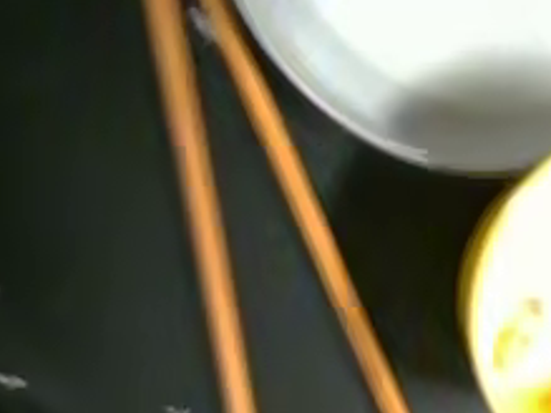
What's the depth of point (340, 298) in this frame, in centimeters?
Close to 29.3 centimeters.

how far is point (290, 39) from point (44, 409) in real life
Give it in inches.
roughly 6.0 inches

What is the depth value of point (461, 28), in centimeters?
Point (461, 28) sits about 29.2 centimeters away.

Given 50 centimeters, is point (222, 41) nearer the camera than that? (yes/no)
yes

